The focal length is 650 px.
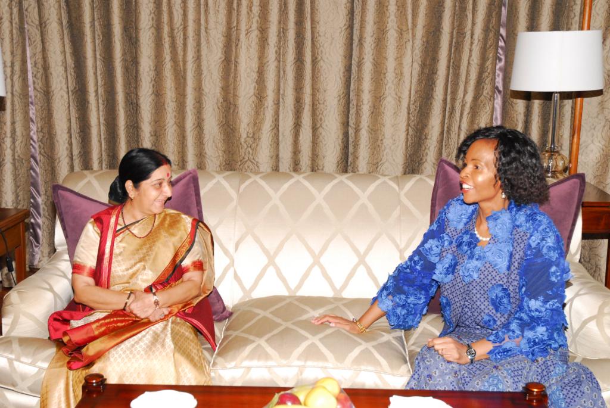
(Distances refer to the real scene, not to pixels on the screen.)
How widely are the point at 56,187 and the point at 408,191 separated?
1403mm

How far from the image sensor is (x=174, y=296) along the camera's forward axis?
230cm

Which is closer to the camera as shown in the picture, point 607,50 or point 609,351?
point 609,351

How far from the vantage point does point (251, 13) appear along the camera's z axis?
3.55 meters

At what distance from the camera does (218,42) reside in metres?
3.60

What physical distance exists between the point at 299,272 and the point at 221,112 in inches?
54.1

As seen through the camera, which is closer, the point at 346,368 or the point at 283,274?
the point at 346,368

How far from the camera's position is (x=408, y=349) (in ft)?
7.65

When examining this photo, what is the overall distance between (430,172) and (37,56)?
91.6 inches

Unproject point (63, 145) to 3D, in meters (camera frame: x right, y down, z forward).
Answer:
(-1.39, -0.34, 3.75)

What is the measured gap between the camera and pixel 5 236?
2.81 meters

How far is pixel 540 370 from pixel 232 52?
2381 millimetres

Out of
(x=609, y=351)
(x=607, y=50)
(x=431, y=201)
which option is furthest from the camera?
(x=607, y=50)

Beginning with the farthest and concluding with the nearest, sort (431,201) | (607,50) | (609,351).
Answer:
(607,50) → (431,201) → (609,351)

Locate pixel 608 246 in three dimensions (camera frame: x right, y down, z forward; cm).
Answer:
(159, 23, 342)

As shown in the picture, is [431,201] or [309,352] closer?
[309,352]

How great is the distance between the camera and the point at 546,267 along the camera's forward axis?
6.75 ft

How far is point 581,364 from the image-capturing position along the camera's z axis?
2.07 metres

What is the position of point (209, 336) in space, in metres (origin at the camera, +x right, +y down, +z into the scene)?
(-0.34, 0.47, 2.30)

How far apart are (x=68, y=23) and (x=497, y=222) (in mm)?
2677

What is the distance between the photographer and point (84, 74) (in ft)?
12.1

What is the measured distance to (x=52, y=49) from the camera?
3639 mm

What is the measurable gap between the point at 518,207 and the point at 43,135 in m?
2.77
